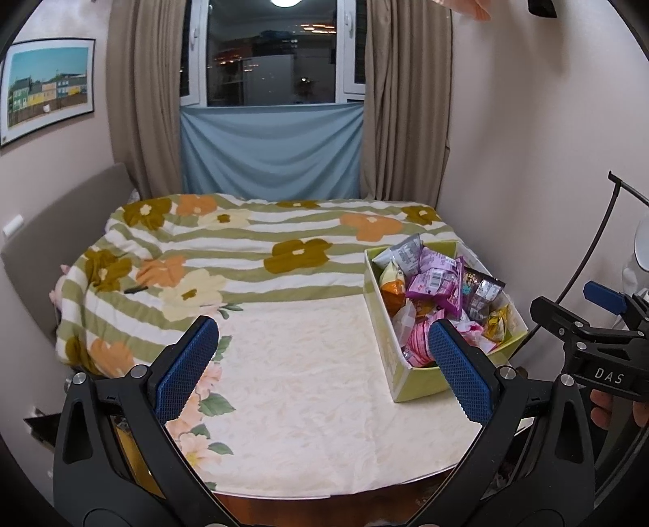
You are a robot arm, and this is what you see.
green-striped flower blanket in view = yes
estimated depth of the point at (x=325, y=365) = 431 millimetres
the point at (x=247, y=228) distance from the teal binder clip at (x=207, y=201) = teal binder clip not visible
